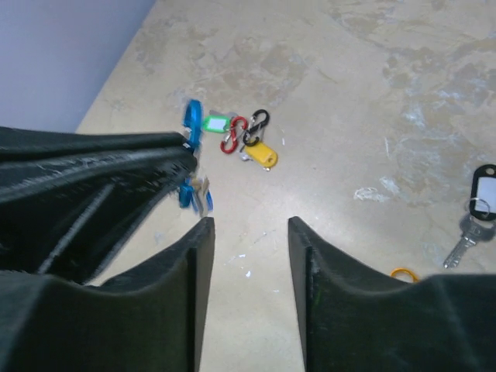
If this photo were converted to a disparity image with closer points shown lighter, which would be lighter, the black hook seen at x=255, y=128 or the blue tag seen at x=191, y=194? the blue tag
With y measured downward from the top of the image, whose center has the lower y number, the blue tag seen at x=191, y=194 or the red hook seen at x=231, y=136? the red hook
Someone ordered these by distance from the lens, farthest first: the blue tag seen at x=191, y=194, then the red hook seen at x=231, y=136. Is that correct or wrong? wrong
